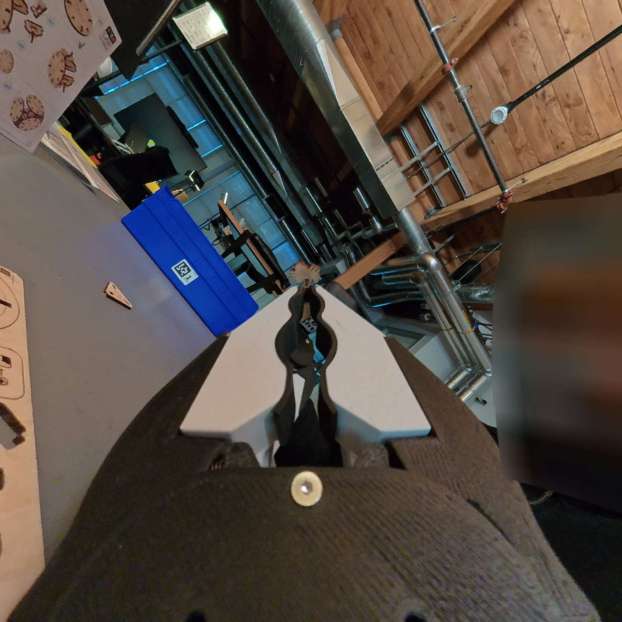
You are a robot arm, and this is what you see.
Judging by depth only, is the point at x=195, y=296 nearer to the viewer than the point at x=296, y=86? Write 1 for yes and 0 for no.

1

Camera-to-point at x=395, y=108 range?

253.6 centimeters.

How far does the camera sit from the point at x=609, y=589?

19.2 centimeters.

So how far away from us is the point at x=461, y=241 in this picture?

334.0 centimeters.

